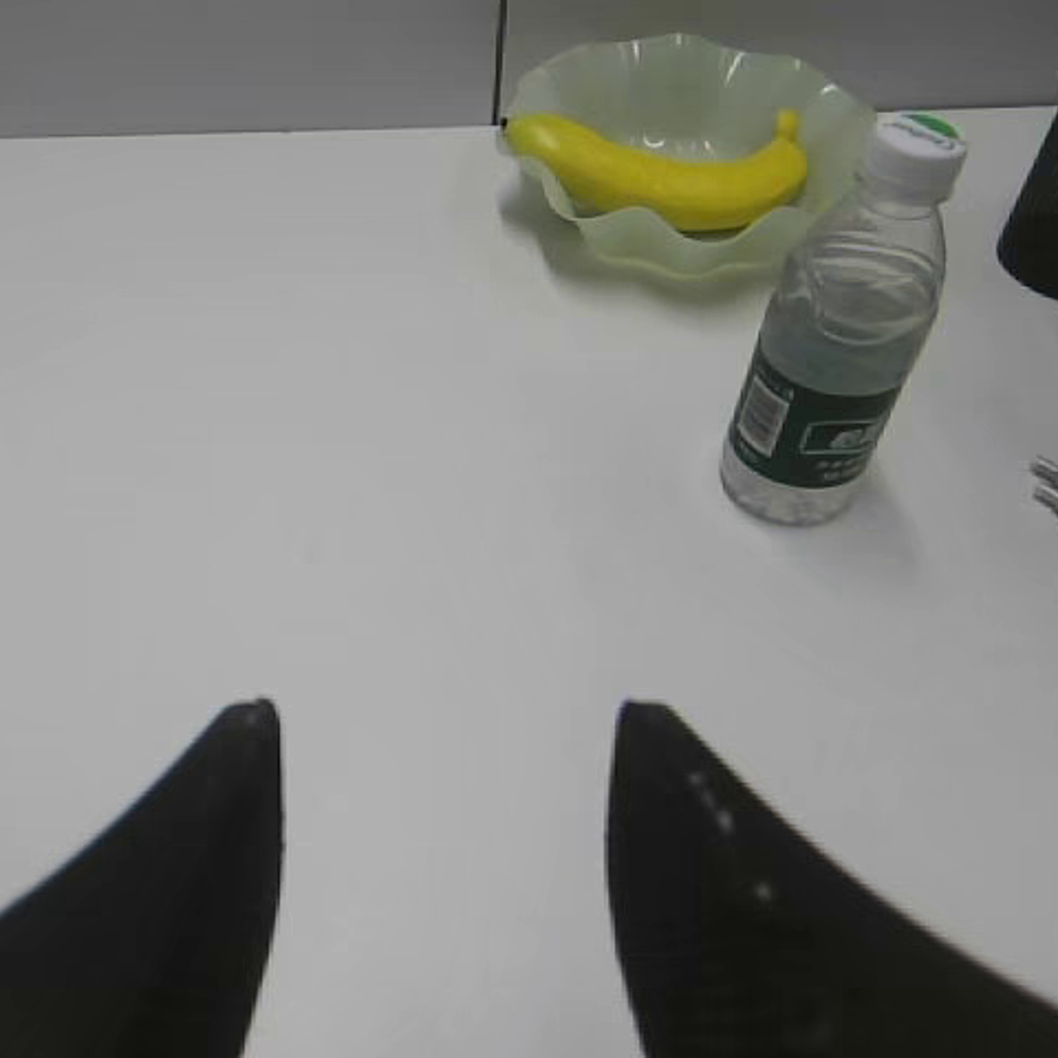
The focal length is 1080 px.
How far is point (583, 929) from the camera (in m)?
0.349
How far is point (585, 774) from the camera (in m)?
0.386
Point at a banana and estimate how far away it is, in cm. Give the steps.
Pixel: (660, 168)
Edges: (554, 175), (806, 171)
Apparent size = √((806 − 554)² + (175 − 171)²) = 252 px
True size ≈ 14.7 cm
Distance from the camera = focal length × true size / apparent size = 1080 × 14.7 / 252 = 63.0 cm
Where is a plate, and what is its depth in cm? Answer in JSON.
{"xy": [838, 109], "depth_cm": 63.2}
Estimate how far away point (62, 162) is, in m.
0.669
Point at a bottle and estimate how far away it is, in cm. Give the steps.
Pixel: (834, 329)
Edges: (756, 514), (942, 116)
Apparent size = √((942 − 756)² + (514 − 116)²) = 439 px
True size ≈ 17.0 cm
Distance from the camera = focal length × true size / apparent size = 1080 × 17.0 / 439 = 41.8 cm
